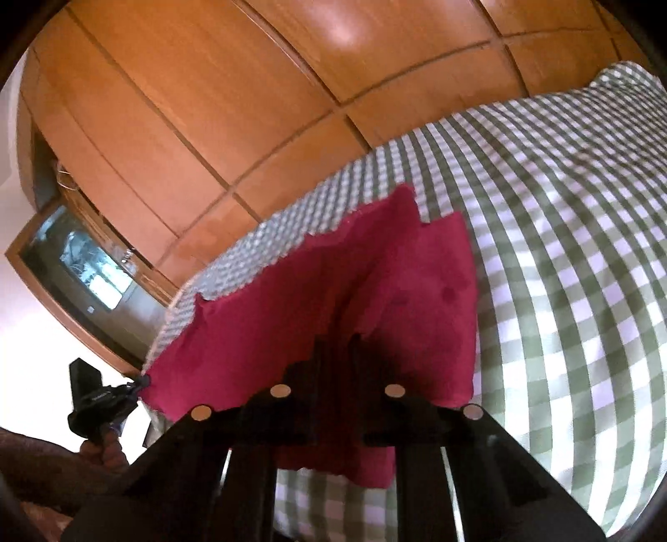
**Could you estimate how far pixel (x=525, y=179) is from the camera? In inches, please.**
Close to 7.8 in.

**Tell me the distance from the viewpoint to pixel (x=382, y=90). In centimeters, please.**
41.4 cm.

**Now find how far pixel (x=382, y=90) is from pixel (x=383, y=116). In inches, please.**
Estimated: 2.4 in.

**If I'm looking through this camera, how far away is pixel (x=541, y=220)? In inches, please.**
Estimated at 6.5 in.

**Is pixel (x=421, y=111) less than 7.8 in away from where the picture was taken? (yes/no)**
No.

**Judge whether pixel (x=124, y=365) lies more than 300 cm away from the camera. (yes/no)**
No.

